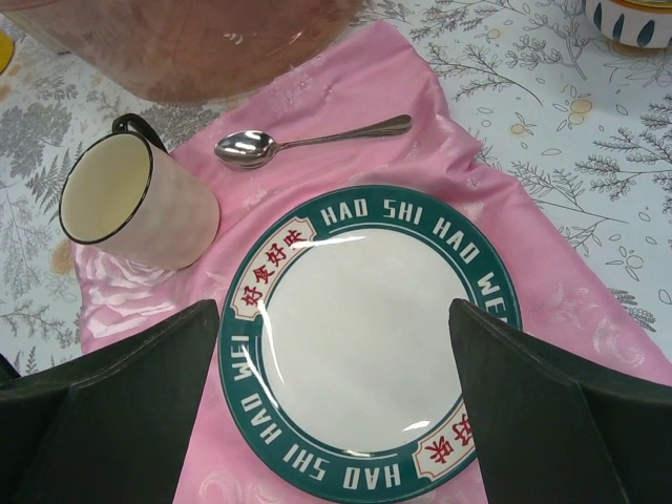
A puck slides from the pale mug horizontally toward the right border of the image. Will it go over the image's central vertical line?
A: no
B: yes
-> B
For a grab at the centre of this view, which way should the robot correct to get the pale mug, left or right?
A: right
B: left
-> B
